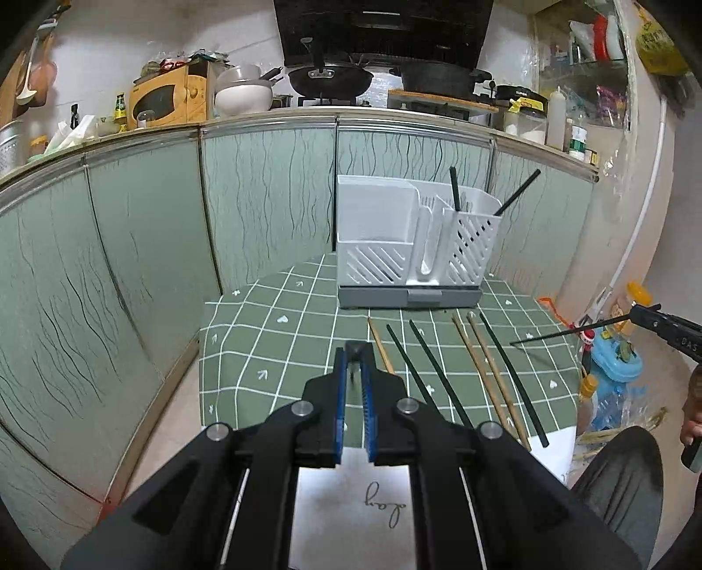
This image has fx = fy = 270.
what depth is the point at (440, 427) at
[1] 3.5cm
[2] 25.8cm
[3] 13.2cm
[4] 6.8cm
4

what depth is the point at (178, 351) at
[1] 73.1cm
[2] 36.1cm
1

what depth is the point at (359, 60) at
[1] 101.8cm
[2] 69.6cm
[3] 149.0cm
2

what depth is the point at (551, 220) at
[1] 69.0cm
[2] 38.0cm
1

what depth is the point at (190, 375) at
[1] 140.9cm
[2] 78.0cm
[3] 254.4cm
2

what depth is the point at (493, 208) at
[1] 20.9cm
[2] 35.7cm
2

